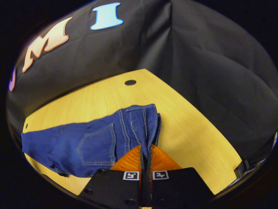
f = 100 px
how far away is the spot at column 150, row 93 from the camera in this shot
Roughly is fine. 34 cm
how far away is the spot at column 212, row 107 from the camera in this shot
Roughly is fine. 46 cm
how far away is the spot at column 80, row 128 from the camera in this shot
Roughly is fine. 22 cm
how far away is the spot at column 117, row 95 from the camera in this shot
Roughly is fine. 35 cm
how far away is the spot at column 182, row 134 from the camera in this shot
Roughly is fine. 20 cm
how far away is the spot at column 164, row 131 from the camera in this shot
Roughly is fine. 21 cm
